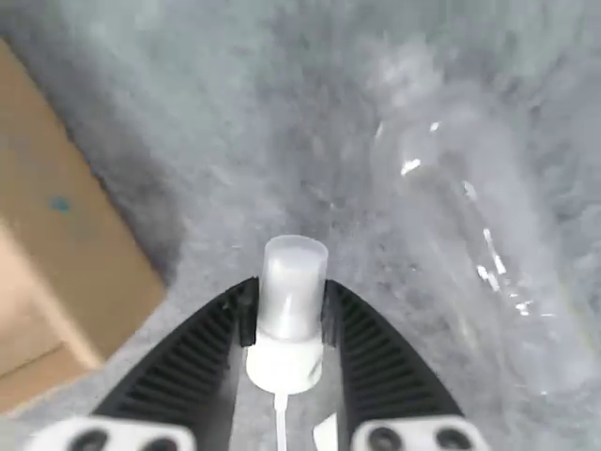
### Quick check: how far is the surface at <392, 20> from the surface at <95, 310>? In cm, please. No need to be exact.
13

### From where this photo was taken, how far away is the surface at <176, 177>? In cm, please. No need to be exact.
15

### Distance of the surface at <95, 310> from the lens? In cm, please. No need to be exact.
13

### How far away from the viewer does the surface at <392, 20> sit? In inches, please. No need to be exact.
5

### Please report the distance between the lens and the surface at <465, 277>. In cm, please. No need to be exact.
16

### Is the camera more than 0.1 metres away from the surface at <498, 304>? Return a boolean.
true

